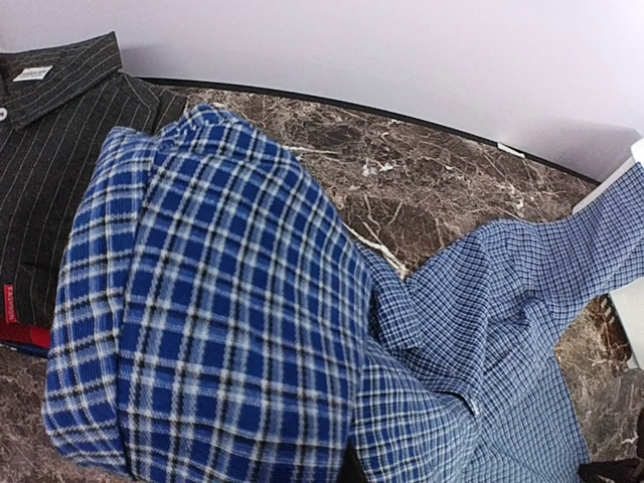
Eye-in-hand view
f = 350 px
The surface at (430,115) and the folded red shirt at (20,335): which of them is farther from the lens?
I think the surface at (430,115).
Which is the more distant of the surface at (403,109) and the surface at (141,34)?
Looks like the surface at (403,109).
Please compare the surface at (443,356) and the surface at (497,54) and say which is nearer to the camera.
Closer: the surface at (443,356)
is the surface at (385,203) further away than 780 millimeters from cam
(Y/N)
N.
